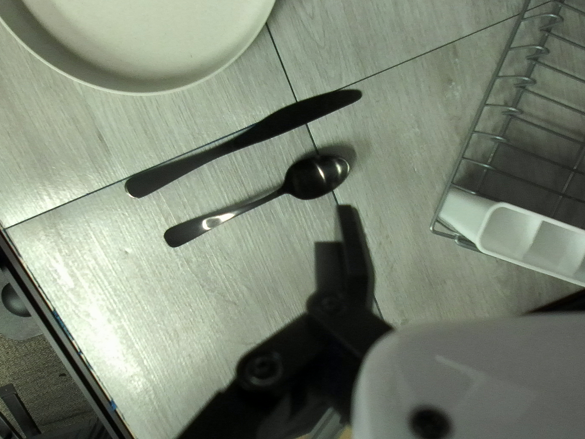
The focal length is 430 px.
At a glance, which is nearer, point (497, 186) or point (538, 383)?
point (538, 383)

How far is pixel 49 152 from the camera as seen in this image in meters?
0.407

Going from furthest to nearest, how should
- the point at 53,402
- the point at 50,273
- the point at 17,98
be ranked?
1. the point at 53,402
2. the point at 50,273
3. the point at 17,98

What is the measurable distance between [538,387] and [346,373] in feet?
0.160

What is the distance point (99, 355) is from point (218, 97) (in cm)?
29.3

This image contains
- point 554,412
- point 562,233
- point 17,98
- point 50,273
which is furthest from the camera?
point 50,273

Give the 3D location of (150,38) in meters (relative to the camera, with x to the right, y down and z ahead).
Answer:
(-0.124, -0.159, 0.386)

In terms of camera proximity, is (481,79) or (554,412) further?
(481,79)

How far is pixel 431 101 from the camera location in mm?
418

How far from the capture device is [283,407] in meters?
0.098

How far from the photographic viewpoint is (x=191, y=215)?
43.3 centimetres

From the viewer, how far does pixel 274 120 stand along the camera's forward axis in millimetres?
413

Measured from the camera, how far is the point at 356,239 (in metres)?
0.126

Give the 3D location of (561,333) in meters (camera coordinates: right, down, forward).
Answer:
(0.049, 0.021, 0.078)

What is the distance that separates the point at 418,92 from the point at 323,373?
366 millimetres

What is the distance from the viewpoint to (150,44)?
387mm

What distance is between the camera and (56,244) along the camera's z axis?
16.95 inches

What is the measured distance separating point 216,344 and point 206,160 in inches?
7.77

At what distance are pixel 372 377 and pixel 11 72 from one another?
0.433 meters

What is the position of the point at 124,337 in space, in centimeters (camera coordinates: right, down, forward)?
(-17.5, 12.3, 46.3)

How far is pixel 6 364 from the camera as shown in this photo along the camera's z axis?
1376mm

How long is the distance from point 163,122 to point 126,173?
6.0 centimetres

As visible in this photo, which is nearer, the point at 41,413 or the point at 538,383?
the point at 538,383
